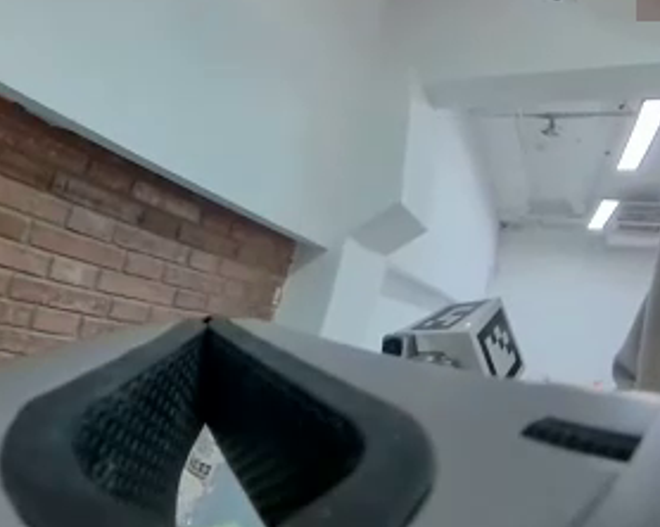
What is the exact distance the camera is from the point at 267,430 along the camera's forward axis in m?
0.095

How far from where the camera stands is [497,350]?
28.4cm

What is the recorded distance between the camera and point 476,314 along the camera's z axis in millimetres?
299

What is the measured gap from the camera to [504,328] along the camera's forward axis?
0.298 m

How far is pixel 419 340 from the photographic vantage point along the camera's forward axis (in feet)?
0.985

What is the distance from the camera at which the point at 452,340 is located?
281 mm
